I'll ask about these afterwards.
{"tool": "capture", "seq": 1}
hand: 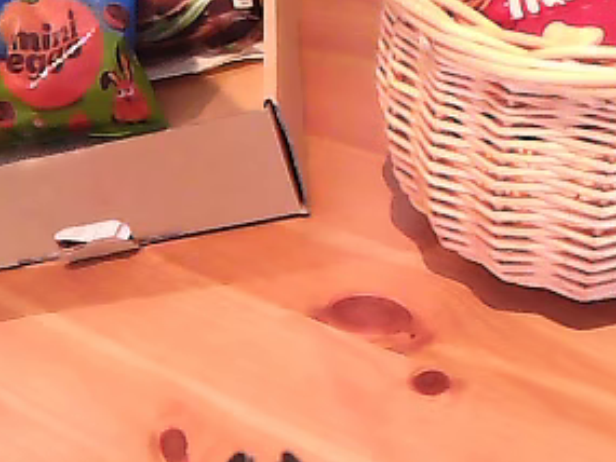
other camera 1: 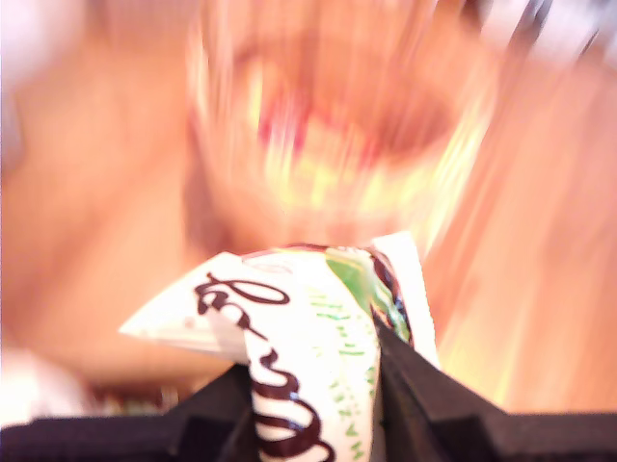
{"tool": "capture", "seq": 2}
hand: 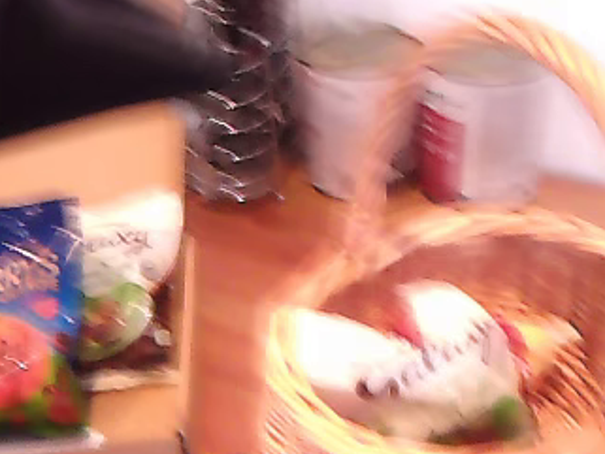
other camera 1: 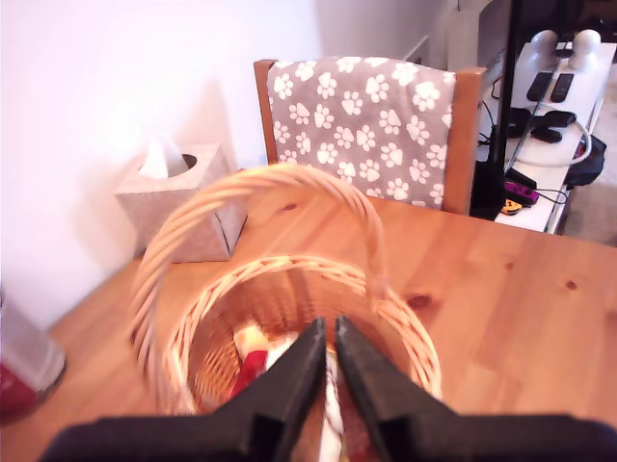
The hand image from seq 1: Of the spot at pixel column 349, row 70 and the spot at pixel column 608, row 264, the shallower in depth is the spot at pixel column 608, row 264.
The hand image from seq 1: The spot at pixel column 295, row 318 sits 40 cm from the camera.
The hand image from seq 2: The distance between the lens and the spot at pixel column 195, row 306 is 64 cm.
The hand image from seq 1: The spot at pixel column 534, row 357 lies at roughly 37 cm from the camera.
